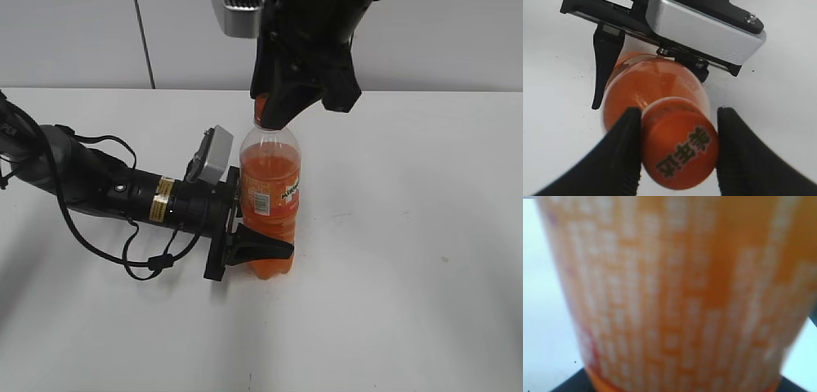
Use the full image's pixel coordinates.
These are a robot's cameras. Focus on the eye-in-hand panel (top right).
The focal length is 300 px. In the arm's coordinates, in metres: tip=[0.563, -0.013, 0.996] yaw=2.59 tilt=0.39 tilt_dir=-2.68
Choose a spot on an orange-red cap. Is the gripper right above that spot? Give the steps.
Orange-red cap: pixel (681, 152)
Spot straight below the gripper: (680, 130)
Offset right in the picture ≈ -0.003 m
Offset up in the picture ≈ -0.002 m
Picture right, in the arm's axes = (cos(yaw), sin(yaw)) = (cos(2.59), sin(2.59)) = (-0.852, 0.524)
Picture up, in the arm's axes = (-sin(yaw), cos(yaw)) = (-0.524, -0.852)
Move = offset right × picture right + offset up × picture up = -0.003 × (-0.852, 0.524) + (-0.002) × (-0.524, -0.852) = (0.004, 0.000) m
New position = tip + move = (0.563, -0.013) + (0.004, 0.000) = (0.567, -0.013) m
Length of the move = √(0.004² + 0.000²) = 0.004 m
Lined up (within 0.02 m)? 0.004 < 0.02, so yes
